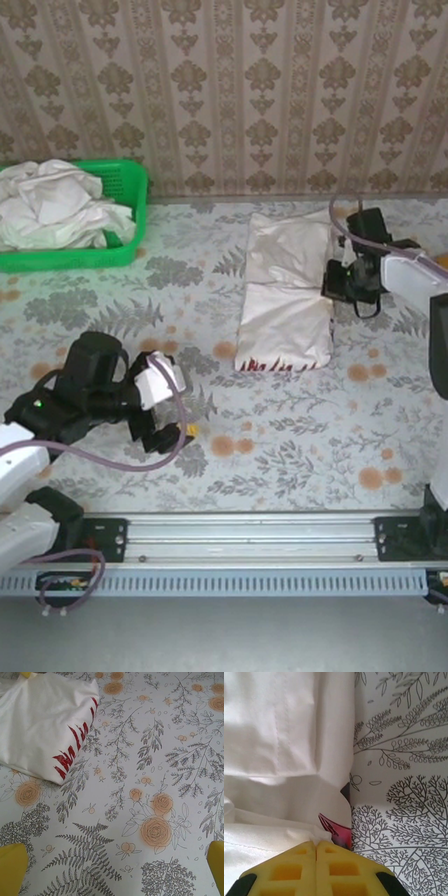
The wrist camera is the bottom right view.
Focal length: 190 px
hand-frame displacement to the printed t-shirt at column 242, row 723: 4 centimeters to the left, then 5 centimeters up, then 5 centimeters forward
